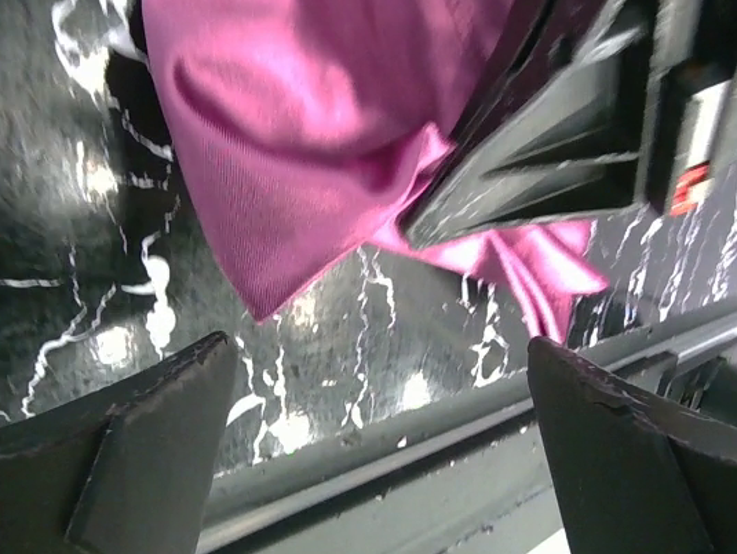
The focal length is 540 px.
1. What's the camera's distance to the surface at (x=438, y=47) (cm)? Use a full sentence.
Along the camera's viewing axis, the surface at (x=438, y=47) is 17.2 cm out.
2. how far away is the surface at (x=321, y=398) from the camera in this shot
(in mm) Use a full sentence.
The surface at (x=321, y=398) is at a depth of 215 mm.
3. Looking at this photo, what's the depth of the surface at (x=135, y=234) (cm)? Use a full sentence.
In camera coordinates, the surface at (x=135, y=234) has a depth of 15.1 cm.
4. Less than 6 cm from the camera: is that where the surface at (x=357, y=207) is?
No
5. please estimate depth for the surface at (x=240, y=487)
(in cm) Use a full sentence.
The surface at (x=240, y=487) sits 20.5 cm from the camera.
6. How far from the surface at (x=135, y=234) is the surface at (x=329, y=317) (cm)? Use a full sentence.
The 3D distance between the surface at (x=329, y=317) and the surface at (x=135, y=234) comes to 7.8 cm.
